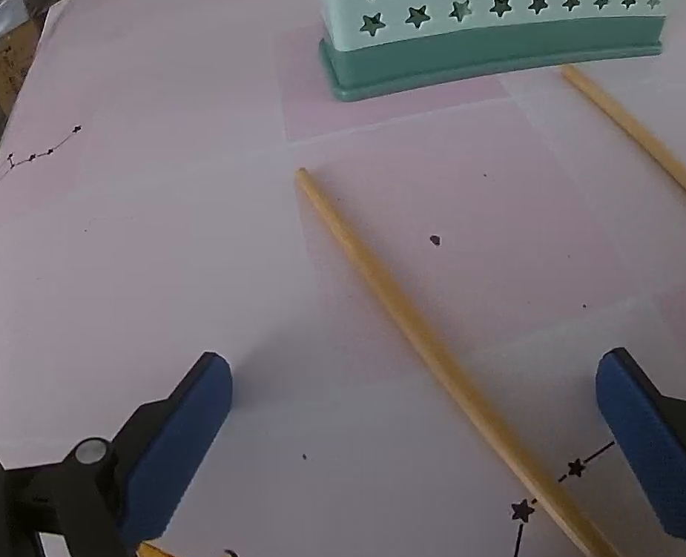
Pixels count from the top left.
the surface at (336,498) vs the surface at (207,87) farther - the surface at (207,87)
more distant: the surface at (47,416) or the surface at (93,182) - the surface at (93,182)
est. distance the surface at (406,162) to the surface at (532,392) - 0.091 meters
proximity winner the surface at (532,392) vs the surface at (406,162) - the surface at (532,392)
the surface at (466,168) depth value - 0.154 meters
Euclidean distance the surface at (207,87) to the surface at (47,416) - 0.160 meters
